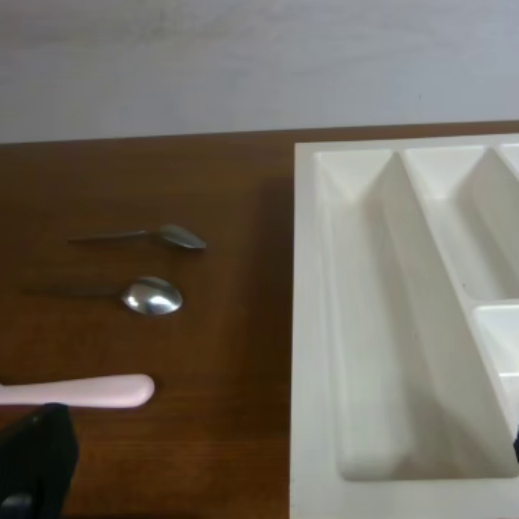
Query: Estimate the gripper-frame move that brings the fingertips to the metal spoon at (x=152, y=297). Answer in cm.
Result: left: 10.3; down: 9.5; forward: 21.2
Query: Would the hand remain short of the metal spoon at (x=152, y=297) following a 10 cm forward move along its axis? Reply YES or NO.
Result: YES.
